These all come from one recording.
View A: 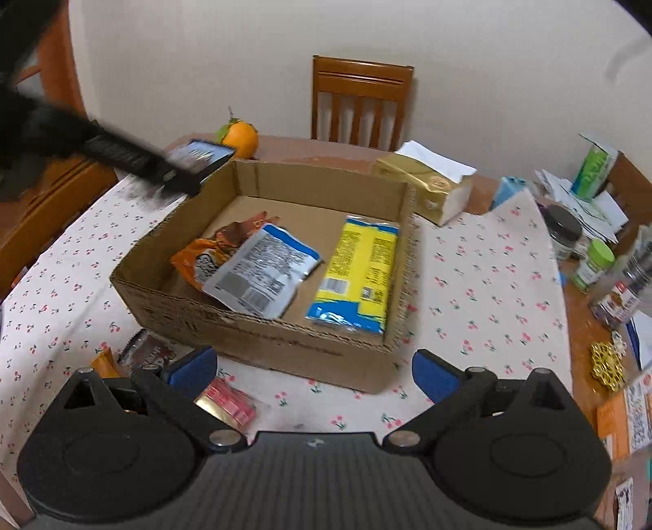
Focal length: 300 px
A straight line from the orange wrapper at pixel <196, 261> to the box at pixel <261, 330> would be 5.2 inches long.
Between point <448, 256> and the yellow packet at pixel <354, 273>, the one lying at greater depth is point <448, 256>.
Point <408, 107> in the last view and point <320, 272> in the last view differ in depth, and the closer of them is point <320, 272> in the last view.
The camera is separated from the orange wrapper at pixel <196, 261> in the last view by 11.6 inches.
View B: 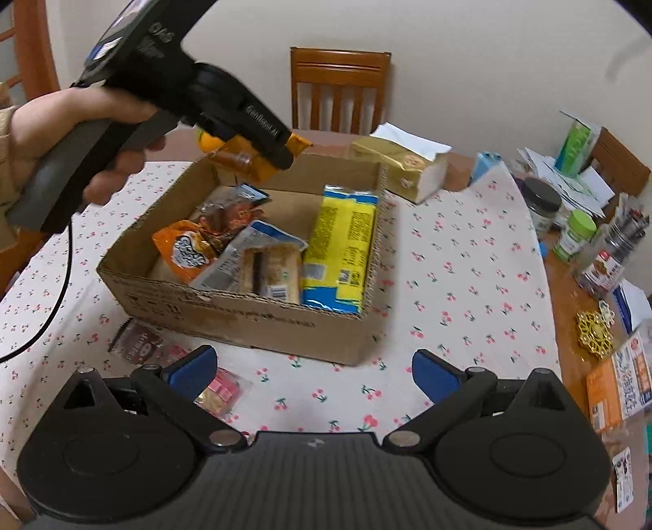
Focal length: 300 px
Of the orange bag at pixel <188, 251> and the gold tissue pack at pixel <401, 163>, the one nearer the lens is the orange bag.
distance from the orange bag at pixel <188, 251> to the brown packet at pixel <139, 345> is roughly 4.4 inches
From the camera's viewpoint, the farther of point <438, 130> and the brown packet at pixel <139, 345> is point <438, 130>.
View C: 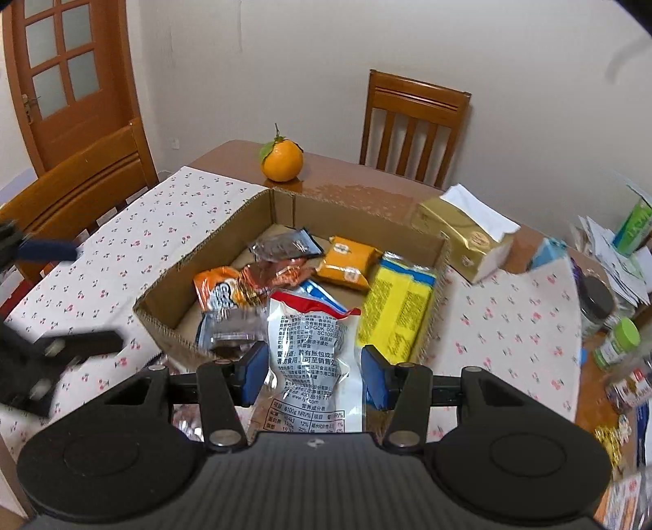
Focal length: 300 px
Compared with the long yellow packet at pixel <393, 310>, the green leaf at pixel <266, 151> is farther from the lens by 7.7 inches.
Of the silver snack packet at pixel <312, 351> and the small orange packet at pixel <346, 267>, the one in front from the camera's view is the silver snack packet.
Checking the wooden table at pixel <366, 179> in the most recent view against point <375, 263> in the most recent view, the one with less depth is point <375, 263> in the most recent view.
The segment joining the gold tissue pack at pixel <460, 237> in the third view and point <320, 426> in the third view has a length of 13.5 inches.
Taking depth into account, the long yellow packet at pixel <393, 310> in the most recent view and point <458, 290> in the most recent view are 5.3 inches apart.
